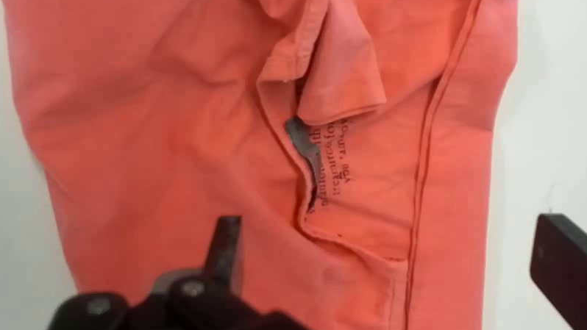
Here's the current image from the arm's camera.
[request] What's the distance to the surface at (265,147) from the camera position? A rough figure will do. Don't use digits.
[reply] Thirty-three centimetres
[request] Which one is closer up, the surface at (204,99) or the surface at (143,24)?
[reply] The surface at (143,24)
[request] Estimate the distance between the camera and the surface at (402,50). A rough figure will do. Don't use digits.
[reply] Thirty-three centimetres
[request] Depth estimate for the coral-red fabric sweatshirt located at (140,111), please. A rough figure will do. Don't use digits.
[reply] Twenty-eight centimetres
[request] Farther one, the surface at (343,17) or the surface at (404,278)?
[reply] The surface at (404,278)
